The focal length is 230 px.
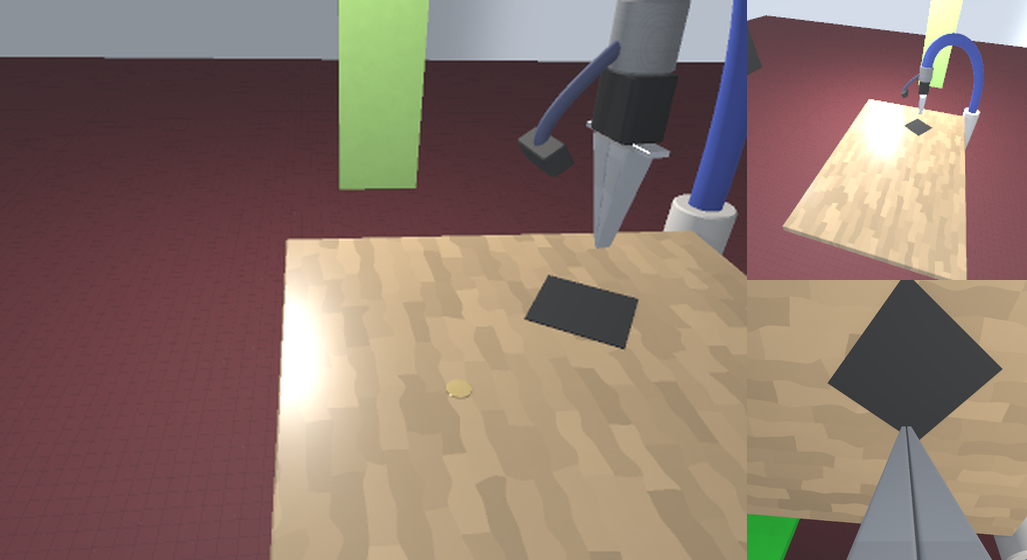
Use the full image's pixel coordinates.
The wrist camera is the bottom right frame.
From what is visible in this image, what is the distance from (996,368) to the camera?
18.9cm

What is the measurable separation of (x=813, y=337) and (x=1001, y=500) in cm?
29.2

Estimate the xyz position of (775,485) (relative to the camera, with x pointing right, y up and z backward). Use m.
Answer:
(-0.145, -0.085, -0.299)

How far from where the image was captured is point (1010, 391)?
20.2 centimetres

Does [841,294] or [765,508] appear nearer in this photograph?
[841,294]

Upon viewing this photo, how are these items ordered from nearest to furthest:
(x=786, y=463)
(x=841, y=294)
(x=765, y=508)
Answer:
(x=841, y=294) → (x=786, y=463) → (x=765, y=508)

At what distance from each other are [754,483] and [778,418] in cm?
12.3

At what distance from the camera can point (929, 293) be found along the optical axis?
16.2 cm

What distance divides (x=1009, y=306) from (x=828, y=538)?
5.884 feet

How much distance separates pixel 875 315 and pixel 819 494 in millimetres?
239

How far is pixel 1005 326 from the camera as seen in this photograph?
0.562 feet

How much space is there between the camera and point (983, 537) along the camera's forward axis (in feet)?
4.936

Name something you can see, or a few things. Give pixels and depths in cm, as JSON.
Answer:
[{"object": "tile", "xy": [913, 362], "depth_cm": 19.1}]

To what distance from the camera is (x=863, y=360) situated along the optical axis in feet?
0.630

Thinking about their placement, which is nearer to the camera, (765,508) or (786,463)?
(786,463)

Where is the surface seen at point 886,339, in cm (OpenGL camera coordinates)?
(0.0, 6.5, -18.1)

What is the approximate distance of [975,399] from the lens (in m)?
0.209

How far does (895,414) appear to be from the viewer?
8.74 inches
